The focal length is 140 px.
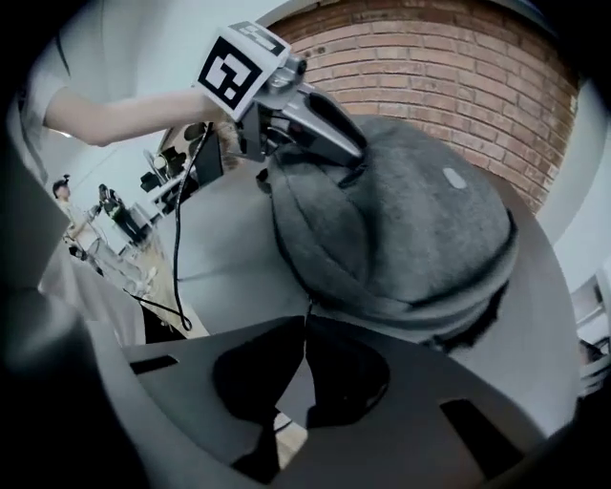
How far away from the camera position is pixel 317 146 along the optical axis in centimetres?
13.4

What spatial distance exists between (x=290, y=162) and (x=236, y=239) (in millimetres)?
179

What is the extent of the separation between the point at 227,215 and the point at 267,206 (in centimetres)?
10.6

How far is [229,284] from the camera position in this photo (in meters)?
0.205

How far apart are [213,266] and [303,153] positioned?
23.3 centimetres

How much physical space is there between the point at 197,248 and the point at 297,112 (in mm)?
309

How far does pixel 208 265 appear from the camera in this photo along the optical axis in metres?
0.232

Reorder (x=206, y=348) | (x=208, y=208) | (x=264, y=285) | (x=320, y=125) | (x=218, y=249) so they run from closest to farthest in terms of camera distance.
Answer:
(x=206, y=348), (x=320, y=125), (x=264, y=285), (x=218, y=249), (x=208, y=208)

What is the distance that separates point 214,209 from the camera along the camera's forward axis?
363 mm

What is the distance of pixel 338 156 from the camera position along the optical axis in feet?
0.465

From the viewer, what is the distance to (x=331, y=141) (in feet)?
0.411

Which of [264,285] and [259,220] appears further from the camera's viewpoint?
[259,220]

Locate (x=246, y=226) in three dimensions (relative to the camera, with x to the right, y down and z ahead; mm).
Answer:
(-124, -41, 285)

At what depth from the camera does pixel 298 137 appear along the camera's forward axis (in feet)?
0.425

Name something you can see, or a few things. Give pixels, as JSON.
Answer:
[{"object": "bag", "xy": [410, 221]}]

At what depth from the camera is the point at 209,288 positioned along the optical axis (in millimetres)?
203

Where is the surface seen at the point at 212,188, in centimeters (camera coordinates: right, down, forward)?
(-37.3, -22.9, 49.0)

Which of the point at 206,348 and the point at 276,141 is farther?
the point at 276,141
